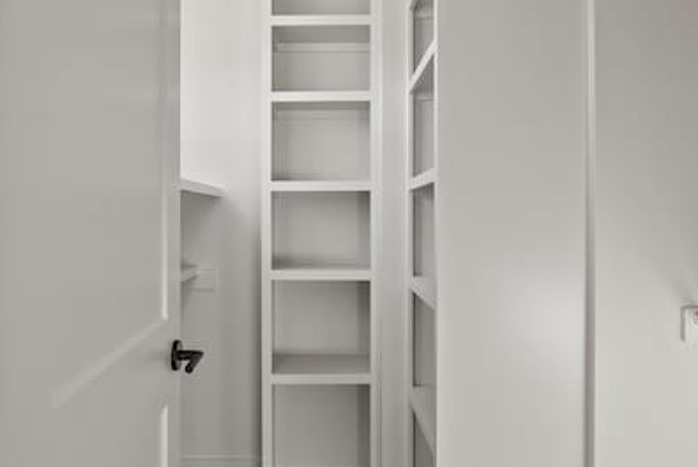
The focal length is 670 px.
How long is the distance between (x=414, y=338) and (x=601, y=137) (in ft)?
3.58

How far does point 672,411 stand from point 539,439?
260mm

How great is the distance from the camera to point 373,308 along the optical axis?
7.68 feet

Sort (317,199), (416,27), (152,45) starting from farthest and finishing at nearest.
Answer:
(317,199) > (416,27) > (152,45)

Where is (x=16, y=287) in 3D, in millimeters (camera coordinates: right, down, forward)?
(-313, 51, 625)

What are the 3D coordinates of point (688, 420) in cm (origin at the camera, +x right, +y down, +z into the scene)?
(66, 36, 133)

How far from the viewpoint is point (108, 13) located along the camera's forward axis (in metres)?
0.89

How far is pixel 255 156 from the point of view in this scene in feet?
8.77

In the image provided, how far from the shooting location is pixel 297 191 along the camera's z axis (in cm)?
245

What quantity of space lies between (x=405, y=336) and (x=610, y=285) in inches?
40.6

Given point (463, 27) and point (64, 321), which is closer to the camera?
point (64, 321)

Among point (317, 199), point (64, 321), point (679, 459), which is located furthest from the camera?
point (317, 199)

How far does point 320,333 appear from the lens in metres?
2.69

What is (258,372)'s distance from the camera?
269cm

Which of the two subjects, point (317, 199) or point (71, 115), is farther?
point (317, 199)

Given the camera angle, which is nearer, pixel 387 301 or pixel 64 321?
pixel 64 321

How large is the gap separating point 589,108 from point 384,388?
50.9 inches

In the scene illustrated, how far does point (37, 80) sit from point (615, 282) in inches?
43.1

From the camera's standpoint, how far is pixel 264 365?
2374 millimetres

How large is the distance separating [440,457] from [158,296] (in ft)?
2.25

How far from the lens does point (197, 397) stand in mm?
2690

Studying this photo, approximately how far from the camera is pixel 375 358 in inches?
92.2

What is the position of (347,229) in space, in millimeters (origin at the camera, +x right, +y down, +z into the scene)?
(-9, -18, 2675)
